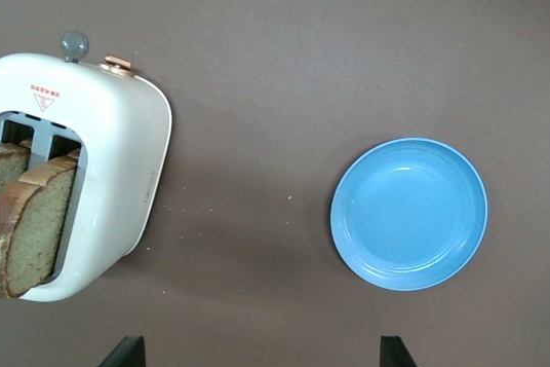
For the fingers to line up with the bread slice at x=23, y=232, the hand should shift 0.191 m left.
For the fingers to line up with the toaster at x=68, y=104, the hand should shift 0.177 m left.
For the fingers to line up with the blue plate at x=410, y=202, the hand should shift 0.168 m right.
In the gripper's forward direction, the gap from the tips to the blue plate measures 0.358 m.
For the fingertips to be even with the bread slice at x=23, y=232, the arm must advance 0.135 m.
